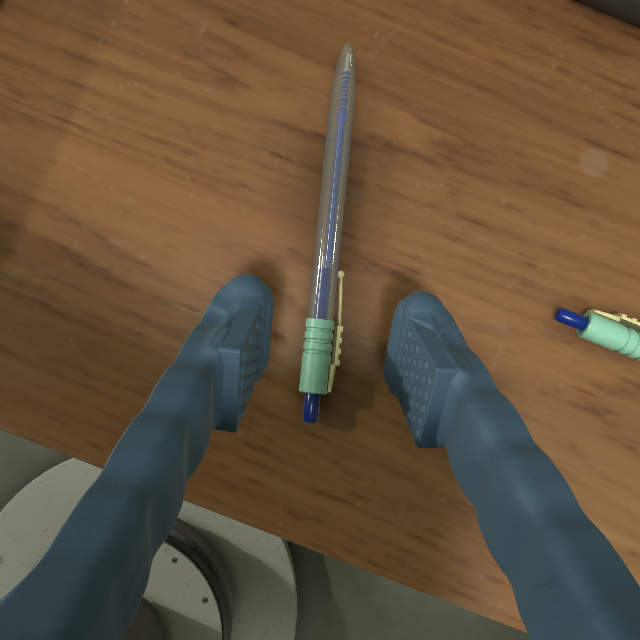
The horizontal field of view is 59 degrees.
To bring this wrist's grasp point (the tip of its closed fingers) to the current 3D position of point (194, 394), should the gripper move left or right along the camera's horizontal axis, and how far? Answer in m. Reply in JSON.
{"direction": "left", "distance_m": 0.030}

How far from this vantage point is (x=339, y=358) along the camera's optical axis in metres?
0.213

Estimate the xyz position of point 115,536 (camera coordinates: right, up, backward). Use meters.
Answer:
(-0.031, -0.033, -0.086)

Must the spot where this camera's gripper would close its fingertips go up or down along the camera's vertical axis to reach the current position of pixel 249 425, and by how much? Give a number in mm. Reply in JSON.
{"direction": "down", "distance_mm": 35}

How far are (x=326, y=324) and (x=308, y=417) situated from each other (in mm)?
34

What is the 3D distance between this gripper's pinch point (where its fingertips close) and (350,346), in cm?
3.8

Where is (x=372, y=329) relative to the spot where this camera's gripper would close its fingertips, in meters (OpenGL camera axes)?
(0.017, 0.000, -0.037)

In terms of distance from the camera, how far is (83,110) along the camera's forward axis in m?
0.214

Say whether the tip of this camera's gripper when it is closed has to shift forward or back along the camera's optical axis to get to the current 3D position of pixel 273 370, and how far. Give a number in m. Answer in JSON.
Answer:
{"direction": "forward", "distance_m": 0.034}

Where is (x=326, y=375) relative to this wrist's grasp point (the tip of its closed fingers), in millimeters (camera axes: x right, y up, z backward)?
(-1, -16, -28)

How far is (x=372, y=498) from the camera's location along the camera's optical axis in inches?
8.26

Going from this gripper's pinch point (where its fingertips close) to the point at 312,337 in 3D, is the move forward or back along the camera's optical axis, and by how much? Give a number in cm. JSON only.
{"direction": "forward", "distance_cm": 2.7}

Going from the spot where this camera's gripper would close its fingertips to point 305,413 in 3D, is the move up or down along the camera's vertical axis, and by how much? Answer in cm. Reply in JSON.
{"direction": "down", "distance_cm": 3.0}

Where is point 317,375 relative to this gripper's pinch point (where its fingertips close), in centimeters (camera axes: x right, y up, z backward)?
(-0.4, -1.6, -2.5)

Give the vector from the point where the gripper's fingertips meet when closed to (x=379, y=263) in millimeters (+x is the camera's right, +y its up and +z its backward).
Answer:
(20, 25, -39)

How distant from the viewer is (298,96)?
219mm

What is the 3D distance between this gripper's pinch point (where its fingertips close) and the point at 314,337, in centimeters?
2.7

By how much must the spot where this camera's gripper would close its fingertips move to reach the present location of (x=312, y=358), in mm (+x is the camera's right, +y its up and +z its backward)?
(-6, -10, -26)
